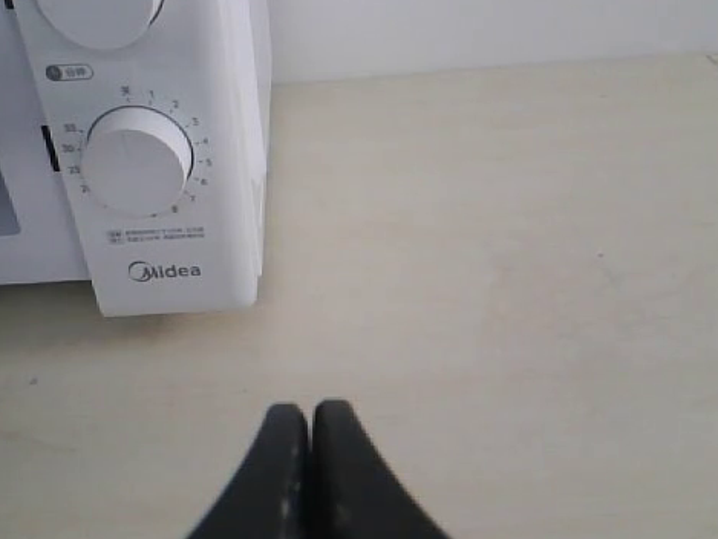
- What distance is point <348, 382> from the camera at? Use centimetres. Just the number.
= 36.4
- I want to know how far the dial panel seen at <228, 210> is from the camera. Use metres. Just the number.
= 0.348
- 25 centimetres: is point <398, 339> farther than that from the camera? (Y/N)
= Y
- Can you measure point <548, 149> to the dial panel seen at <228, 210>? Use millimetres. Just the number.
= 281
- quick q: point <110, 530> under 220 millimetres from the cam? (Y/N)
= N
